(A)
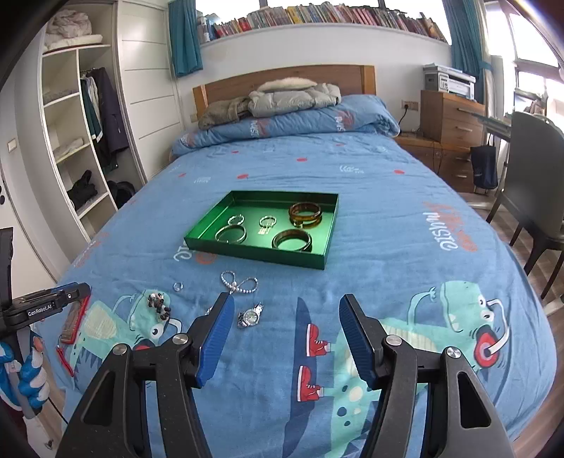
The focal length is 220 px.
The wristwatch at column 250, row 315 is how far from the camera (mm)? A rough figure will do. Somewhere near 309 millimeters.
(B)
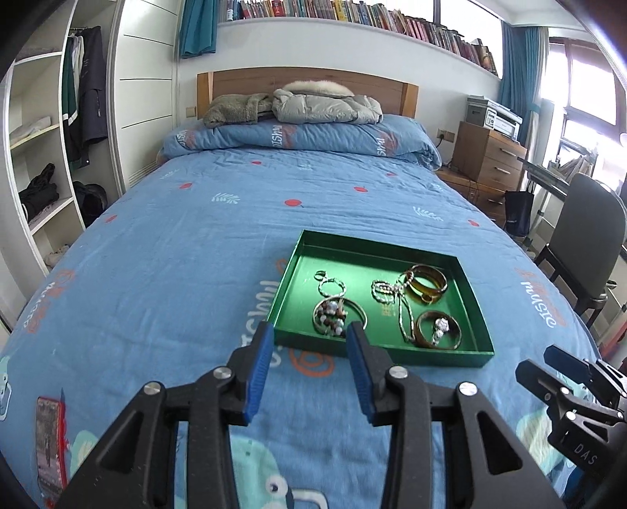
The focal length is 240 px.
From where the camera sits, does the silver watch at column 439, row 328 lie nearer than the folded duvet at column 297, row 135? Yes.
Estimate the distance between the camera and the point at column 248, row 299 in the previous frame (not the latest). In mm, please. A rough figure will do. About 336 millimeters.
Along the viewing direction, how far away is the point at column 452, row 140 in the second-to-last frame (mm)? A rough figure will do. About 1225 millimeters from the camera.
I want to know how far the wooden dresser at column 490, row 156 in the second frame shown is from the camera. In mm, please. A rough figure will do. 1245 millimeters from the camera.
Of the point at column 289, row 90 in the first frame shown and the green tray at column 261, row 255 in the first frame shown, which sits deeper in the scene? The point at column 289, row 90 in the first frame shown is farther.
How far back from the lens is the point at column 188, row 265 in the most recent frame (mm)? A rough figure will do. 380 millimeters.
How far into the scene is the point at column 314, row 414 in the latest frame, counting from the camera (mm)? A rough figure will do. About 214 millimeters from the camera.
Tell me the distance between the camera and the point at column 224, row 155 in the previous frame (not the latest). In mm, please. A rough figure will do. Roughly 1075 millimeters.
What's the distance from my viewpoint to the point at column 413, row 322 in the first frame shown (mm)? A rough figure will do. 259 millimeters or so.
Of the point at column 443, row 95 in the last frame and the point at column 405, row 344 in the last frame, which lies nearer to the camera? The point at column 405, row 344 in the last frame is in front.
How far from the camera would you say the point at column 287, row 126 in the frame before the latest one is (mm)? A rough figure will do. Estimated at 1236 millimeters.
